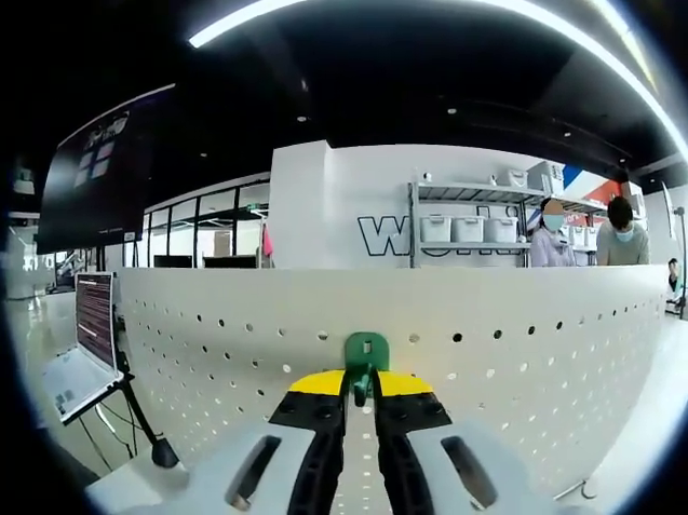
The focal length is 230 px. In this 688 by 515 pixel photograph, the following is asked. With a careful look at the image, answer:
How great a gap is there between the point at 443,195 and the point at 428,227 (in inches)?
24.42

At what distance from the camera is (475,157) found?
7.639 feet

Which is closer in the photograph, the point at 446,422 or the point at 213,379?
the point at 446,422

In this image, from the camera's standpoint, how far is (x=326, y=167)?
100.68 inches

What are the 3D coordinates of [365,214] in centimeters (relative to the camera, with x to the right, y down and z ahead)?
(24.9, -50.3, 262.1)

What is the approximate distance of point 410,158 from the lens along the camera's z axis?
251.1cm

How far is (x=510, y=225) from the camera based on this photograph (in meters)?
1.746

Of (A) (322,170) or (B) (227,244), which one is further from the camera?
(B) (227,244)

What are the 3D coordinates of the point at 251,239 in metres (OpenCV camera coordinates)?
(-1.513, -0.303, 3.508)

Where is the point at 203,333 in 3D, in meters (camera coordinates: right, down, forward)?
(-0.109, 0.057, 0.146)

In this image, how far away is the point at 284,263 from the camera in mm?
2577

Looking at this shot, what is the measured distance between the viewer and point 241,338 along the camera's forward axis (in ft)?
0.449

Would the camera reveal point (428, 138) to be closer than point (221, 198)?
Yes

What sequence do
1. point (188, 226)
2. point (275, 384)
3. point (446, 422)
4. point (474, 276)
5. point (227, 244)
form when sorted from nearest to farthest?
point (446, 422), point (474, 276), point (275, 384), point (227, 244), point (188, 226)

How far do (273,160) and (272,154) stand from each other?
9.8 centimetres

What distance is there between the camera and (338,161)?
2.709m

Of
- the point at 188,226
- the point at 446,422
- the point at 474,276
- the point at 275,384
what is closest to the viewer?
the point at 446,422

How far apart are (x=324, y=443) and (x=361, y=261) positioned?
2576mm

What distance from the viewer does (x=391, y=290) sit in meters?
0.116

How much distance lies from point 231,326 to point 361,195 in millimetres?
2628

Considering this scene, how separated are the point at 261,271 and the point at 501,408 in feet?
0.596

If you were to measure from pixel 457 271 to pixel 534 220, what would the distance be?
3.150 metres

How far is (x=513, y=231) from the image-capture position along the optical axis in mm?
1737
